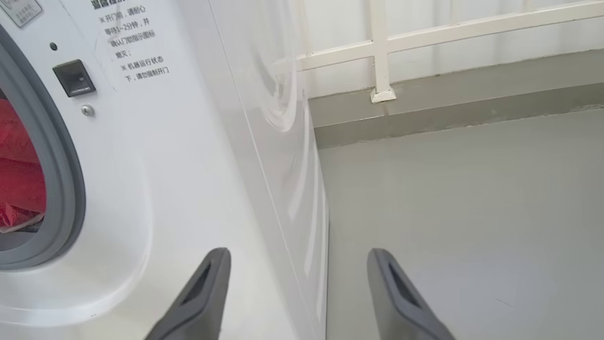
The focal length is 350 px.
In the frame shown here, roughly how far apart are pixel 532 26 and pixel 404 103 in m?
0.373

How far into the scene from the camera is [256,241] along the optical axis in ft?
0.914

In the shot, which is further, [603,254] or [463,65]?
[463,65]

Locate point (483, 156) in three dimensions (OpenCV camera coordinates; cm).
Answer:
(42.0, -2.9, 81.7)

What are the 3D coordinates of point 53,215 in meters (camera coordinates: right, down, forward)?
(-0.226, 0.041, 0.300)

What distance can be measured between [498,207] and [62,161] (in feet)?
2.310

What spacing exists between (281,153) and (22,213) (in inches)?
12.34

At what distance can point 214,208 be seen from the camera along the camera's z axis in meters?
0.262

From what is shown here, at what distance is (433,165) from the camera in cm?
83.4

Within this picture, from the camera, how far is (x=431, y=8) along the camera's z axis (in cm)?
96.2

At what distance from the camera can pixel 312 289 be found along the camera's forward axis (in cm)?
44.5

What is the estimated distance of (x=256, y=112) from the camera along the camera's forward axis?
30.6 centimetres

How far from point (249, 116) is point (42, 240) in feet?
0.793

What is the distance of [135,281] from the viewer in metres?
0.319

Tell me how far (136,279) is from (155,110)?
0.603 ft

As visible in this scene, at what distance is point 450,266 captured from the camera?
0.583 m

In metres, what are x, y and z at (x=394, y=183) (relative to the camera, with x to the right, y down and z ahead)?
(0.214, 0.033, 0.808)

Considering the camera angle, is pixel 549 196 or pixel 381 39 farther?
pixel 381 39

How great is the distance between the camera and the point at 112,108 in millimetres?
241

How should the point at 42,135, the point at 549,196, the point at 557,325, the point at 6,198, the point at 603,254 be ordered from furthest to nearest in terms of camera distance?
the point at 549,196, the point at 603,254, the point at 557,325, the point at 6,198, the point at 42,135

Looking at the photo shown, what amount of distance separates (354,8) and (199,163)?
0.861 meters

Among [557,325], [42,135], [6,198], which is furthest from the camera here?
[557,325]
